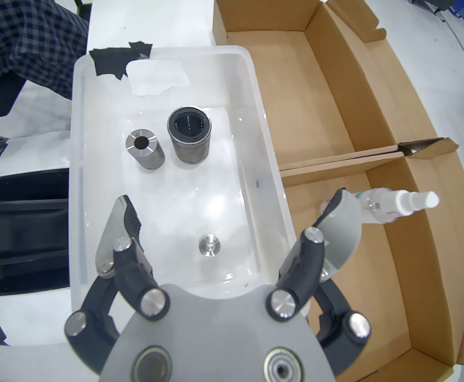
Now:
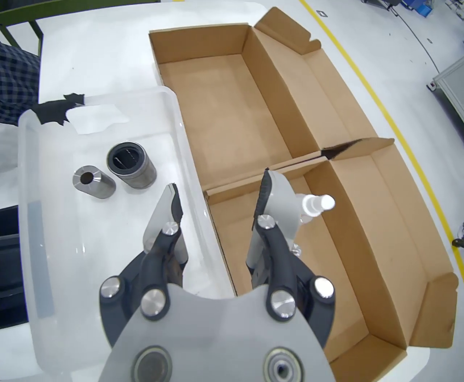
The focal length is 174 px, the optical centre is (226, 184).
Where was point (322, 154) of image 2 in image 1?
[399, 149]
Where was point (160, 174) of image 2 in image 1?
[213, 152]
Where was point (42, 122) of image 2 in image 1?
[98, 73]
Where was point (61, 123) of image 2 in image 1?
[119, 78]
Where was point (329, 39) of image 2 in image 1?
hidden
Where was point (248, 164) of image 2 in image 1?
[307, 151]
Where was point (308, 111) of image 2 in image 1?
[381, 101]
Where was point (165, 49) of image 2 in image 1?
[228, 15]
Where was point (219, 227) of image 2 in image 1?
hidden
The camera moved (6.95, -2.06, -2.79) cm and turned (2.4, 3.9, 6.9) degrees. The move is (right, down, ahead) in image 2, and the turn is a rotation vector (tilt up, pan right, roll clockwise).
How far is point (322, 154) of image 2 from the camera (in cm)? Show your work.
In image 1: (399, 149)
Lens distortion: too large to triangulate
Estimated depth ~ 28.7 cm
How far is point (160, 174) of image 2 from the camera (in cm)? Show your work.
In image 1: (213, 152)
Lens distortion: small
Corrected for the turn = (213, 152) rotated by (-2.4, -3.9, -6.9) degrees = (198, 162)
Shift in x = 198 - 160 = 38 px
Pixels from centre = 198 - 226 = -28 px
Depth = (focal length * move right - pixels from centre * move ahead) / shift = (174 * 6.95 - (-28) * (-2.79)) / 38 = (1209.3 - 78.12) / 38 = 1131.18 / 38 = 29.8 cm
